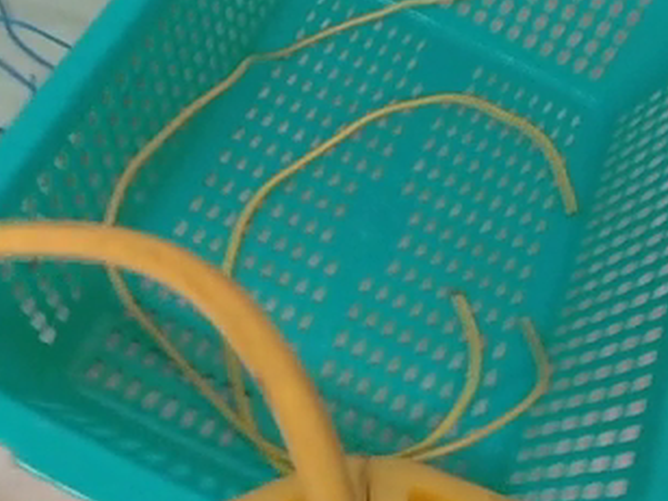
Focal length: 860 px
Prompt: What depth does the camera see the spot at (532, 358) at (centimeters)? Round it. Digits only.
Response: 41

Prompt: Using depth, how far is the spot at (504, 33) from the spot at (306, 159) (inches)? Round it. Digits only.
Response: 6

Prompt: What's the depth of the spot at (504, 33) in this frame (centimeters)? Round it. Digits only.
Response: 48

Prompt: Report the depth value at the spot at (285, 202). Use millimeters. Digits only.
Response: 420

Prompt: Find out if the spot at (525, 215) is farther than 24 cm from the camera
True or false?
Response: true

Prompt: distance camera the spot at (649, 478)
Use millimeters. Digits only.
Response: 291

